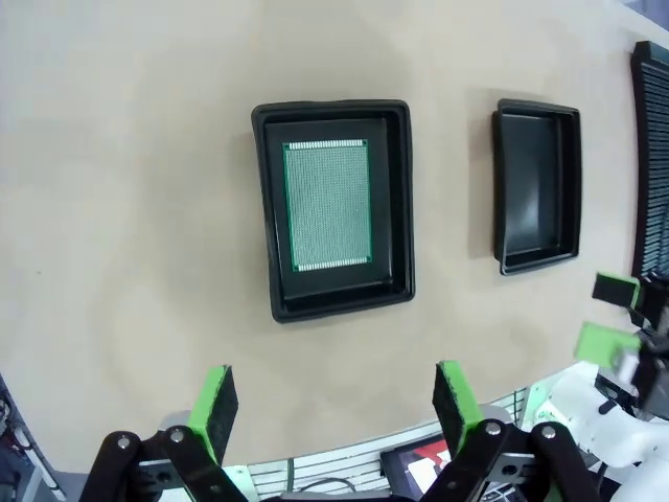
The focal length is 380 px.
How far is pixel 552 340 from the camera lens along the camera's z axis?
0.483 meters

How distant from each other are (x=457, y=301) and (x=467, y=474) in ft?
1.167

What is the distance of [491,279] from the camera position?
423 mm

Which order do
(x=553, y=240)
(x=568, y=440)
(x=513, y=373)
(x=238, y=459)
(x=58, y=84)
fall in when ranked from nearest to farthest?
(x=568, y=440), (x=58, y=84), (x=238, y=459), (x=553, y=240), (x=513, y=373)

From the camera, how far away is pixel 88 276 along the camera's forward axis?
0.309 meters

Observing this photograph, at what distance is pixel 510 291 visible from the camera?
43.5cm

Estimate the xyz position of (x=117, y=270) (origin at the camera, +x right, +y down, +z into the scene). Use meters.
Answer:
(-0.206, 0.013, 0.315)

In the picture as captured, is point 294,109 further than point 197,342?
No

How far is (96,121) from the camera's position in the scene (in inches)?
10.86

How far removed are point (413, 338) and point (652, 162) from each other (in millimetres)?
489

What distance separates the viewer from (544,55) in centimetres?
36.6

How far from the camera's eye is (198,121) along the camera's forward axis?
302 mm

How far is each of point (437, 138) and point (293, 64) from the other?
16.1cm

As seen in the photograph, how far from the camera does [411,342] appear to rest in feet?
1.364

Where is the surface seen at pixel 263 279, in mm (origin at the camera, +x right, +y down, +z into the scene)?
(-68, 23, 354)

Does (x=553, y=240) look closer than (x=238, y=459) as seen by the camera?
No

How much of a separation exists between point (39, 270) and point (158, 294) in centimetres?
13.4

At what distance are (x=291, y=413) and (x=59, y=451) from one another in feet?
1.052

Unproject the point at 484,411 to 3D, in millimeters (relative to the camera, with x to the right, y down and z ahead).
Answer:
(48, 50, 107)

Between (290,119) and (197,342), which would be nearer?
(290,119)

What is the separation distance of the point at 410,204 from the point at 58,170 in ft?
1.098

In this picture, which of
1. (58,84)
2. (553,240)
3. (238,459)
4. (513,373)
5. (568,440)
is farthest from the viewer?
(513,373)

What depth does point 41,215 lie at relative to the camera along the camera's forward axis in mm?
281
